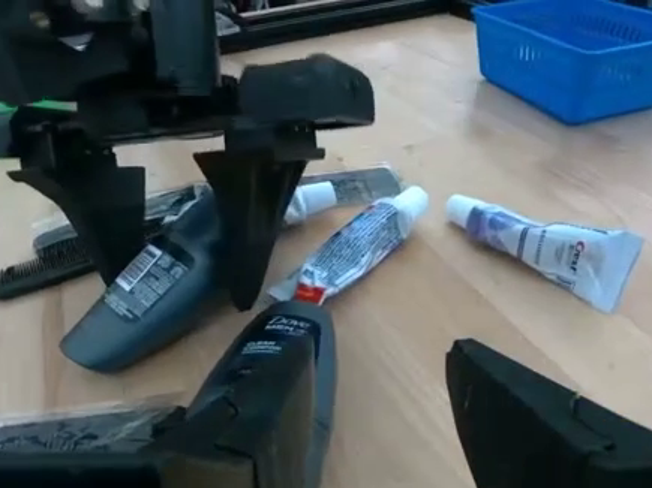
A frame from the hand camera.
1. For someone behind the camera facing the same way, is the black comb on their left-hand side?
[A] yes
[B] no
[A] yes
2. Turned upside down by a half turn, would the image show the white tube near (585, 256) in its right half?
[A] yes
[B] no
[B] no
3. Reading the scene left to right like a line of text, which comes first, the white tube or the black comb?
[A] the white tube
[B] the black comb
[B] the black comb
